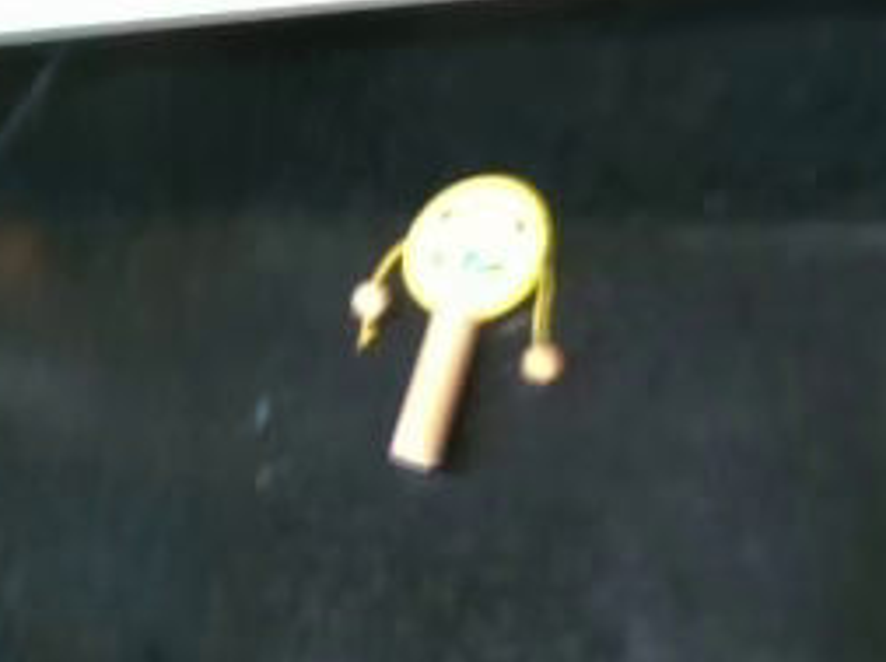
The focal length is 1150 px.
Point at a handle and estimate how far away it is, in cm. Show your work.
Pixel: (446, 355)
Edge pixels: (410, 468), (456, 317)
Span in the image = √((456 - 410)² + (468 - 317)²) = 158 px
Real span ≈ 5.2 cm
Depth = focal length × real span / span in the image = 1150 × 5.2 / 158 = 37.8 cm
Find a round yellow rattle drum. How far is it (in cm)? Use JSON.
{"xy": [474, 246], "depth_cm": 38.4}
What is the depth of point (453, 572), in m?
0.370
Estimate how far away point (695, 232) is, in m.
0.368
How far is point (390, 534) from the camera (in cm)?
38.3
